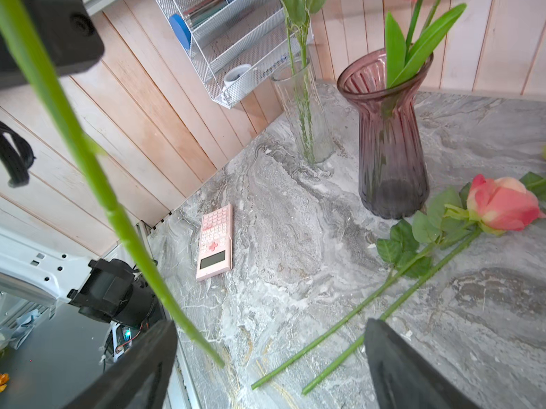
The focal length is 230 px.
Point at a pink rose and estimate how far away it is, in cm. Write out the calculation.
Pixel: (503, 203)
Edge pixels: (503, 231), (508, 177)
Apparent span = √((508 − 503)² + (231 − 177)²) = 54 px
Real span ≈ 6.3 cm
Depth = focal length × real span / apparent span = 230 × 6.3 / 54 = 26.8 cm
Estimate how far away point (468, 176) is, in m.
0.375
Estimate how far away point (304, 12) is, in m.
0.392
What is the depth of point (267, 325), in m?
0.365
